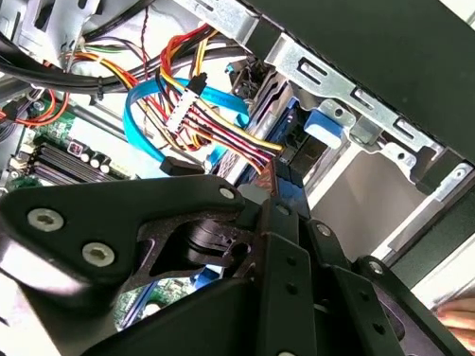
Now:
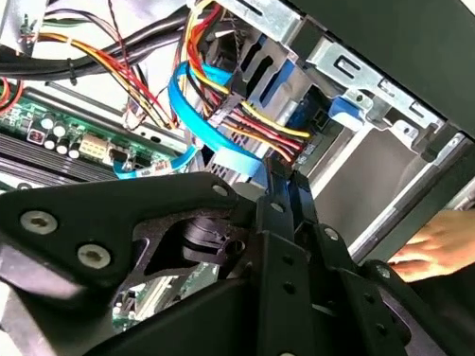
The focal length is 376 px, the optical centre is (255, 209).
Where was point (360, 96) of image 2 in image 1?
[338, 110]
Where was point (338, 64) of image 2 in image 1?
[301, 68]
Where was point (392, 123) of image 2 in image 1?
[383, 146]
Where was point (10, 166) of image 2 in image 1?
[52, 174]
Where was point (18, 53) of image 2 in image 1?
[55, 67]
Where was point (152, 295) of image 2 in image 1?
hidden
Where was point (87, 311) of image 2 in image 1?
on the gripper
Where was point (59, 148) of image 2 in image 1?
[92, 161]
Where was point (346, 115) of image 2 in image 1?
[321, 129]
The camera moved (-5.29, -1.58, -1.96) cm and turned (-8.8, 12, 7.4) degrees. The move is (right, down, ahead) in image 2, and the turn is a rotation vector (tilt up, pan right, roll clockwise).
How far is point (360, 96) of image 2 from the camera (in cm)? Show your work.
In image 1: (338, 110)
Lens distortion: small
With the camera's turn undone = (338, 110) rotated by (8.8, -12, -7.4) degrees = (243, 43)
Shift in x = 243 - 360 = -117 px
Pixels from centre = 243 - 255 = -12 px
Depth = (focal length × move right - pixels from centre × move ahead) / shift = (376 × (-5.29) - (-12) × (-1.96)) / (-117) = (-1989.04 - 23.52) / (-117) = -2012.56 / (-117) = 17.2 cm
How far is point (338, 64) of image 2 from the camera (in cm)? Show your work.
In image 1: (301, 68)
Lens distortion: small
With the camera's turn undone = (301, 68) rotated by (8.8, -12, -7.4) degrees = (199, -3)
Shift in x = 199 - 338 = -139 px
Pixels from centre = 199 - 255 = -56 px
Depth = (focal length × move right - pixels from centre × move ahead) / shift = (376 × (-5.29) - (-56) × (-1.96)) / (-139) = (-1989.04 - 109.76) / (-139) = -2098.8 / (-139) = 15.1 cm
